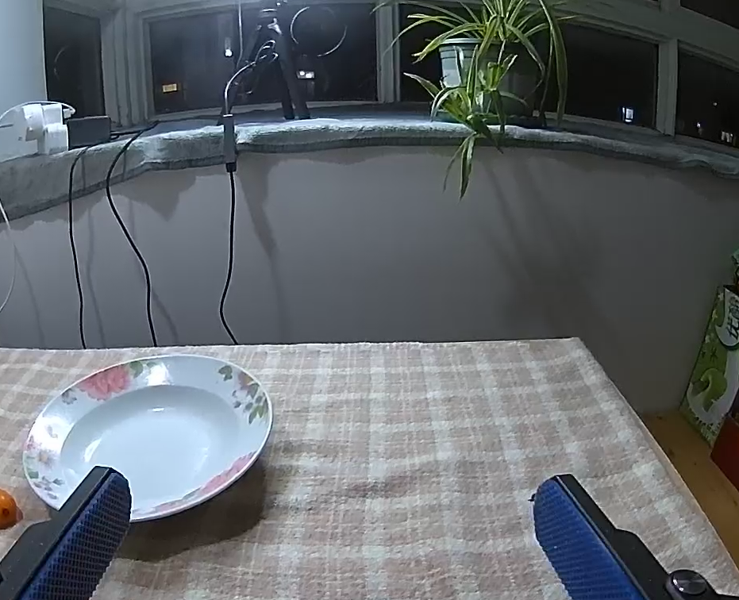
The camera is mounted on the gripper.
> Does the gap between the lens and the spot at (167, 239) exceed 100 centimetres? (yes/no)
no
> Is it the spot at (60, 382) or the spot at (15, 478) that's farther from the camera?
the spot at (60, 382)
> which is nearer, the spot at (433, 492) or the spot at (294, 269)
the spot at (433, 492)
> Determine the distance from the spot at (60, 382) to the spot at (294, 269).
31.9 centimetres
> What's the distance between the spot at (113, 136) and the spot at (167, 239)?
18.7 centimetres
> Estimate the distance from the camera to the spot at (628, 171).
57.7 centimetres
